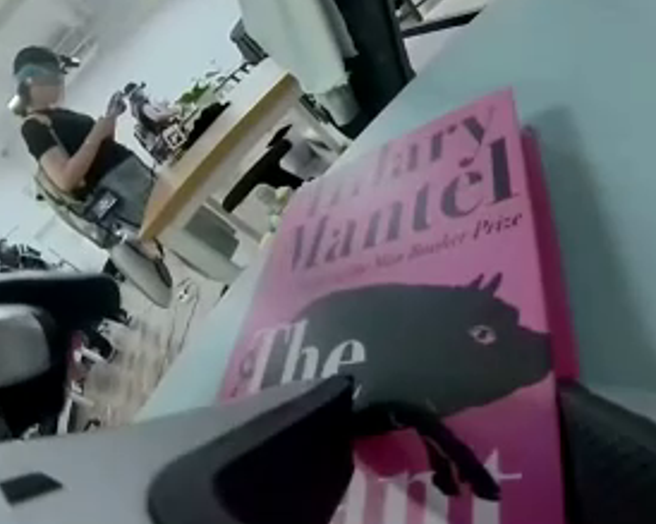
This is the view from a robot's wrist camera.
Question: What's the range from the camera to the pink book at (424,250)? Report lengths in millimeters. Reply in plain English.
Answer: I'd say 134 mm.

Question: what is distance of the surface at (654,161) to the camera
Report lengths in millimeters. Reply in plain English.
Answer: Maybe 105 mm.

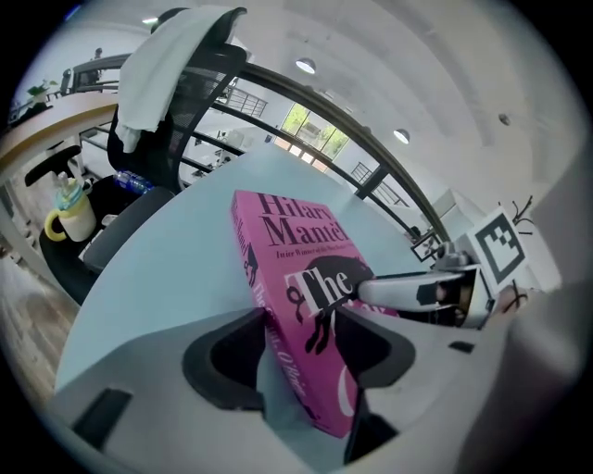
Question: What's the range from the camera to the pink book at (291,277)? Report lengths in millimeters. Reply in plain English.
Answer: I'd say 111 mm.

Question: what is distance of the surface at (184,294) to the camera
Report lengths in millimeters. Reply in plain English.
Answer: Maybe 89 mm.

